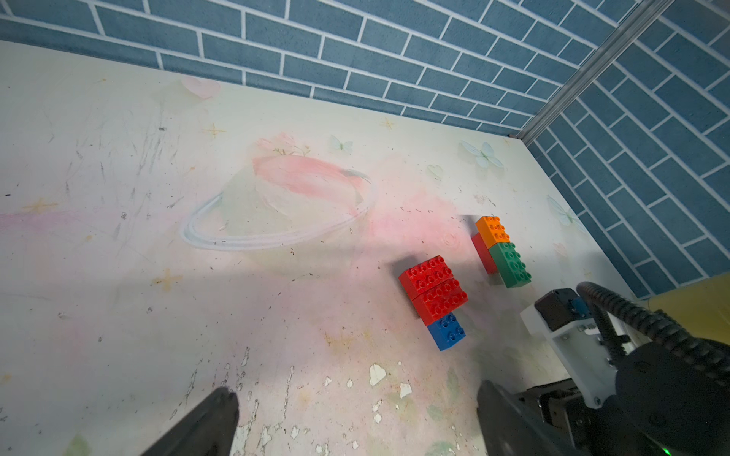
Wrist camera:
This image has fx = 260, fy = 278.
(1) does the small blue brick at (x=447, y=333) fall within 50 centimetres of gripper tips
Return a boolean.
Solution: true
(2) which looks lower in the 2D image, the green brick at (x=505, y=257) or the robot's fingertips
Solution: the robot's fingertips
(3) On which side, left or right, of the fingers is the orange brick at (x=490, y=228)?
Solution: right
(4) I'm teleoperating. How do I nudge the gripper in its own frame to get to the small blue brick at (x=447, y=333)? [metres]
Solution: 0.11 metres right, 0.14 metres down, 0.16 metres forward
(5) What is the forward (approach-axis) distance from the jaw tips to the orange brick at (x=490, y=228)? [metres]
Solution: 0.30 metres
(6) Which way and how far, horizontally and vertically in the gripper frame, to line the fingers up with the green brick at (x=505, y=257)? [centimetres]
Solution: 22 centimetres right, 10 centimetres down
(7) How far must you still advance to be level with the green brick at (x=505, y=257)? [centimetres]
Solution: 26 centimetres
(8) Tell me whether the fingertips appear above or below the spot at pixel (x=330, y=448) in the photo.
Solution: above
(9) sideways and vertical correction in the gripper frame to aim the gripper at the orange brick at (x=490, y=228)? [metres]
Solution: 0.21 metres right, 0.07 metres down
